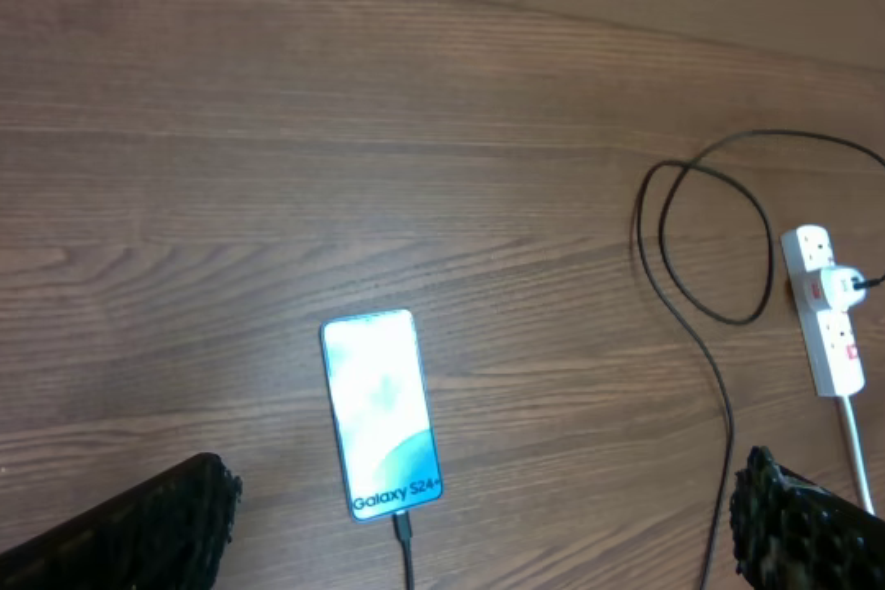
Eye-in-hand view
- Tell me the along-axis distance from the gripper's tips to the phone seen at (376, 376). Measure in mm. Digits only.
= 288
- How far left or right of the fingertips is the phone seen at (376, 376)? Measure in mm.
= left: 93
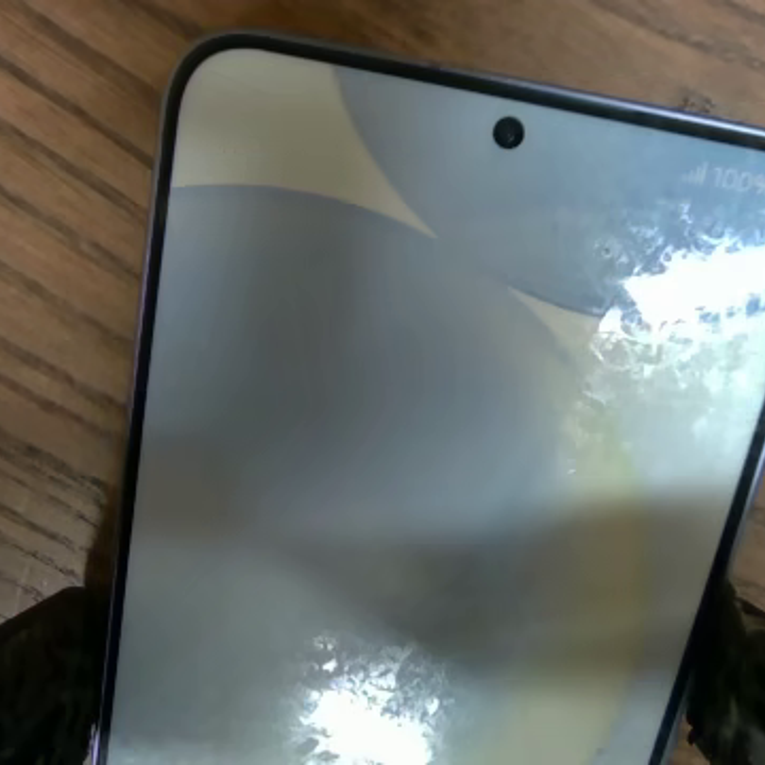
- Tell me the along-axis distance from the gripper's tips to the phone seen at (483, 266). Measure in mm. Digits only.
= 9
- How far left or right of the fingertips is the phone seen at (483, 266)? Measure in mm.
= right: 10
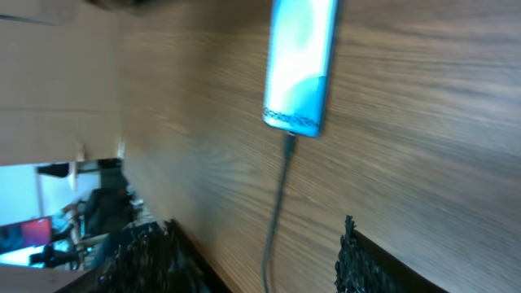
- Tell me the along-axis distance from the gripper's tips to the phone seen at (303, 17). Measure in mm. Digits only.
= 198
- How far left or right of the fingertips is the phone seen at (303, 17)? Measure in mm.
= right: 40
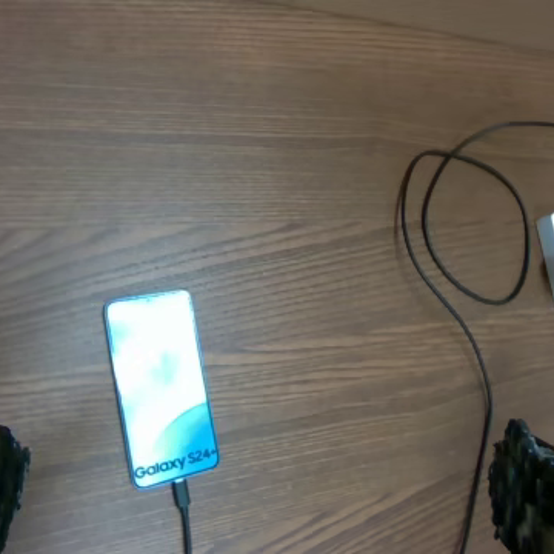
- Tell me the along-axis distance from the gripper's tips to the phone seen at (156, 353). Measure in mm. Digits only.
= 287
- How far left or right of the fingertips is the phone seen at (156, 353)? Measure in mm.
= left: 93
